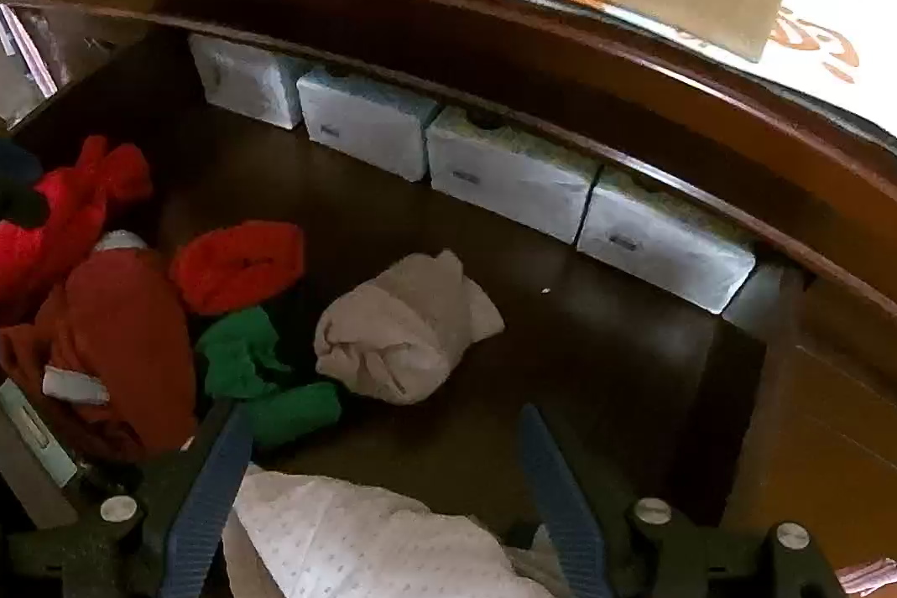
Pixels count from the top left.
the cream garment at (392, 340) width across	51 mm.
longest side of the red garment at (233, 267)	63 mm.
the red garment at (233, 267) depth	231 mm.
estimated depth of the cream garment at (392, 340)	197 mm.
